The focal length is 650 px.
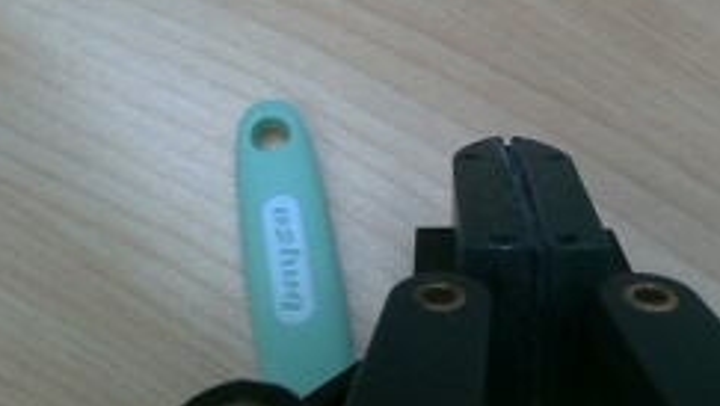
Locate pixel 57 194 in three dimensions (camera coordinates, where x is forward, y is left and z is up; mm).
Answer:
(138, 59, 2)

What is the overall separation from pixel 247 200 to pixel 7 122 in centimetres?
5.5

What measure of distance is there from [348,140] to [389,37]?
0.027 meters

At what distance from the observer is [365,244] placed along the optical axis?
0.434 feet

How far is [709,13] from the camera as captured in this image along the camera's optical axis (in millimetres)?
146

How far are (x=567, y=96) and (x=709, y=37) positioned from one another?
0.136ft

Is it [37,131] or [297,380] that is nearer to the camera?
[297,380]

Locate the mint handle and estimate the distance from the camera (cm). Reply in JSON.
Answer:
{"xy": [288, 253], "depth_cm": 12.4}

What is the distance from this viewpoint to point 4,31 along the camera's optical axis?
14.9cm

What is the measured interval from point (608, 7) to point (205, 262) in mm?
109

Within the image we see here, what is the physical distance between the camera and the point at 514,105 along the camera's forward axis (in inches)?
5.54

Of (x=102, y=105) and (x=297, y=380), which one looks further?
(x=102, y=105)

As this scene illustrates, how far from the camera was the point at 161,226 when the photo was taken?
135 mm

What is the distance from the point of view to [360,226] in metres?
0.134

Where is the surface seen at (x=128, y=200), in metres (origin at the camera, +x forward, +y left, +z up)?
(0.137, 0.046, 0.001)

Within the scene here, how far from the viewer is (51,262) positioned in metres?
0.134

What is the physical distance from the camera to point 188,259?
13.3 cm
